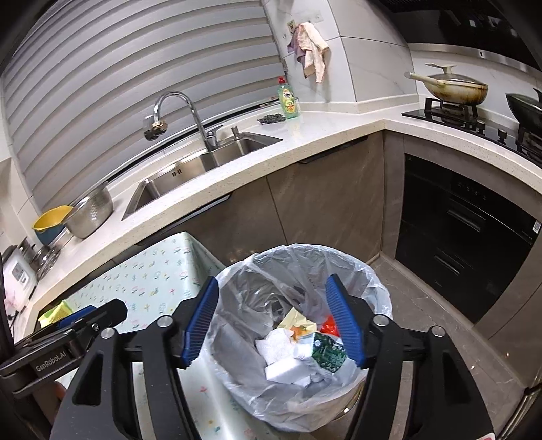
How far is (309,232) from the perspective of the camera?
2.431ft

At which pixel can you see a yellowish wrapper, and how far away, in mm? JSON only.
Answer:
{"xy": [296, 322], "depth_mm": 398}

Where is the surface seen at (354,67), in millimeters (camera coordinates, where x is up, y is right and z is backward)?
(651, 336, -621)

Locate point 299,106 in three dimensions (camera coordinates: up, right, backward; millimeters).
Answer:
(693, 154, -1057)

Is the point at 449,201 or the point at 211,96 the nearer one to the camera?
the point at 449,201

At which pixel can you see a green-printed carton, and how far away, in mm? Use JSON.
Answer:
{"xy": [329, 352], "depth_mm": 287}

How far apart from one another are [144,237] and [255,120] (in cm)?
83.1

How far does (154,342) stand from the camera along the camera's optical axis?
0.197 ft

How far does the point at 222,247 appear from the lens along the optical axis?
0.614m

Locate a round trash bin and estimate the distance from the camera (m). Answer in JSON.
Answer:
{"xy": [379, 298], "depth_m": 0.229}

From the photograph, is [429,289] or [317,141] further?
[429,289]

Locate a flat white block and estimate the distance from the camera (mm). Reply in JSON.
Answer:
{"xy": [285, 372], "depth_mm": 316}

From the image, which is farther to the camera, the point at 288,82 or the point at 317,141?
the point at 288,82

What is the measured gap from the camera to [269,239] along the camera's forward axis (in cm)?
67.7

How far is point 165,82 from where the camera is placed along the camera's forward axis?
2.461 ft

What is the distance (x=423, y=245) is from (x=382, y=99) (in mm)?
688

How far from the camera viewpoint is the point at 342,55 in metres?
0.595

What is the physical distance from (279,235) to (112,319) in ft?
1.953

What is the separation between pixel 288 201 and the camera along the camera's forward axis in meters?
0.638

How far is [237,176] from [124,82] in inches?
34.19

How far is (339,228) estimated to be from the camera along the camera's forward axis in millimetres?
804
